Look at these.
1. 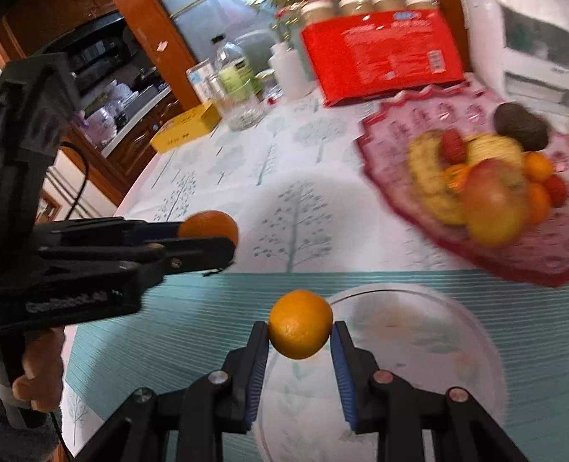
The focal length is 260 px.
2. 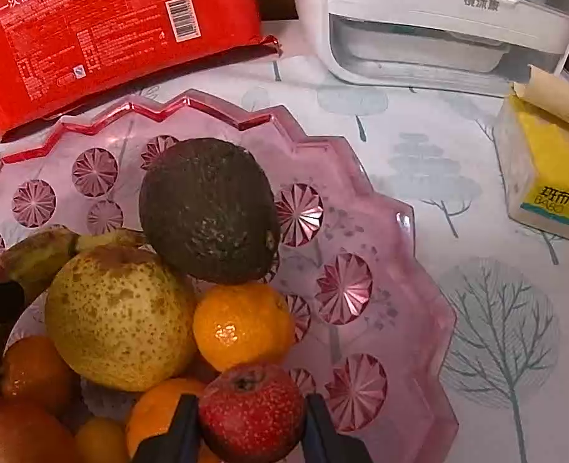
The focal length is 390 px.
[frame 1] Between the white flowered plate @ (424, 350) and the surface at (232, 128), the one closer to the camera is the white flowered plate @ (424, 350).
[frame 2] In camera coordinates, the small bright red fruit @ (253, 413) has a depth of 3.7 inches.
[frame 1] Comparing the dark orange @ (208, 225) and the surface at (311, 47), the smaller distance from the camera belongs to the dark orange @ (208, 225).
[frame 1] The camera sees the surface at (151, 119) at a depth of 54.1 inches.
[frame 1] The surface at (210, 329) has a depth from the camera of 9.3 inches.
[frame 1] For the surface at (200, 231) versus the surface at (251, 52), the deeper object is the surface at (251, 52).
